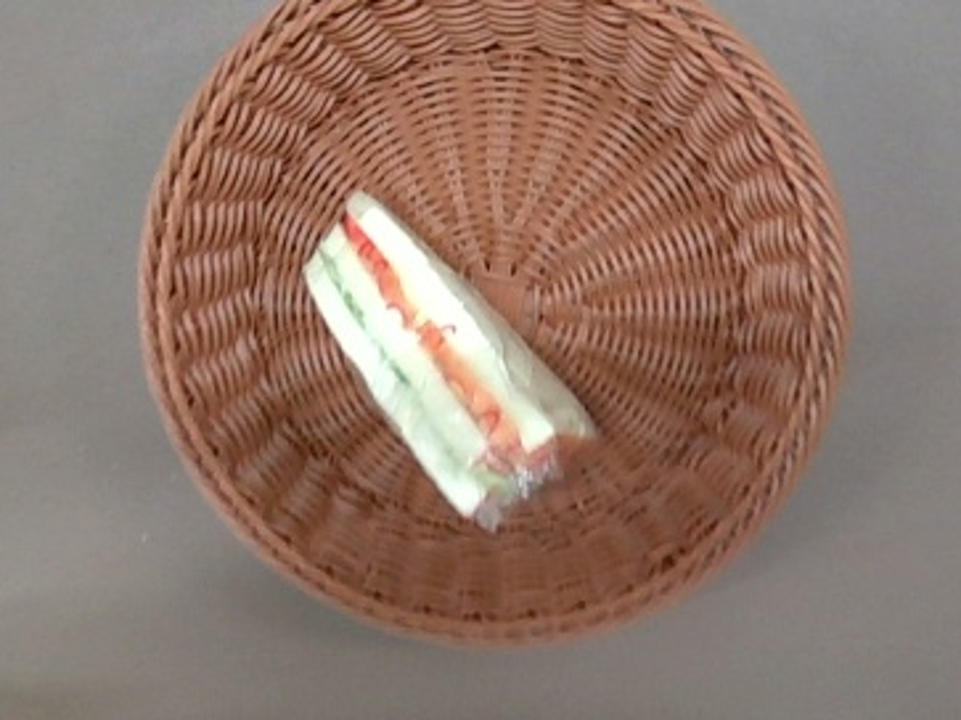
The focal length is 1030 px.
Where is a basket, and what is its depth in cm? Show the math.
Location: (745, 234)
Endpoints: (243, 39), (745, 541)
Size in pixels = √((745 − 243)² + (541 − 39)²) = 710 px
True size ≈ 28.8 cm
Depth = focal length × true size ÷ size in pixels = 1030 × 28.8 ÷ 710 = 41.8 cm
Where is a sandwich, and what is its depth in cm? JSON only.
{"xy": [446, 361], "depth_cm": 38.5}
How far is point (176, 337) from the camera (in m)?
0.431
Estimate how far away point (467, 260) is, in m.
0.452
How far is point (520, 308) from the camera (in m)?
0.460
